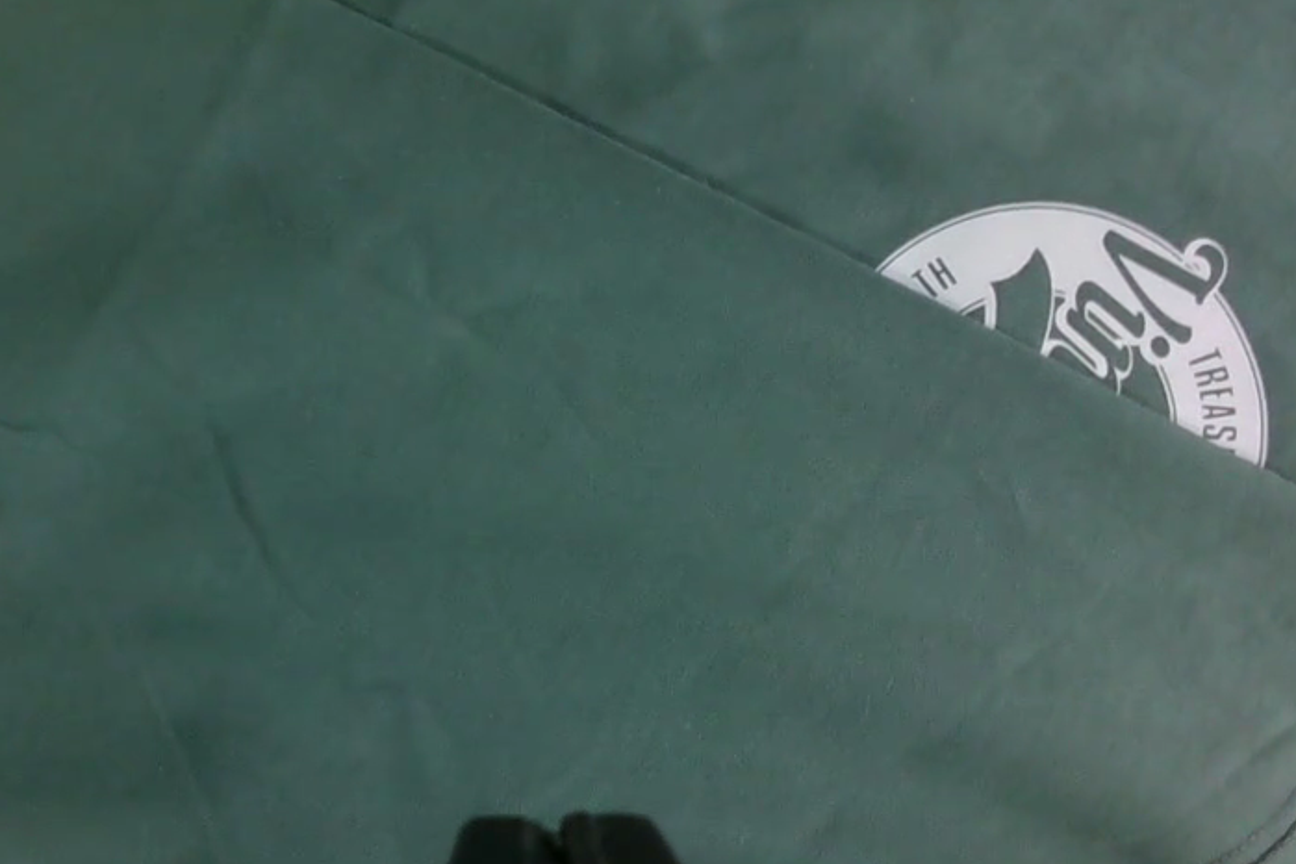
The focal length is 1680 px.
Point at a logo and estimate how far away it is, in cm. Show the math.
Position in the image: (1072, 280)
Edge pixels: (1070, 368), (1142, 228)
Span in pixels = √((1142 − 1070)² + (368 − 228)²) = 157 px
Physical span ≈ 3.1 cm
Depth = focal length × physical span / span in pixels = 1680 × 3.1 / 157 = 33.2 cm
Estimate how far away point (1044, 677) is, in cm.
31.4
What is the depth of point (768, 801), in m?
0.314
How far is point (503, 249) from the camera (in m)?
0.326
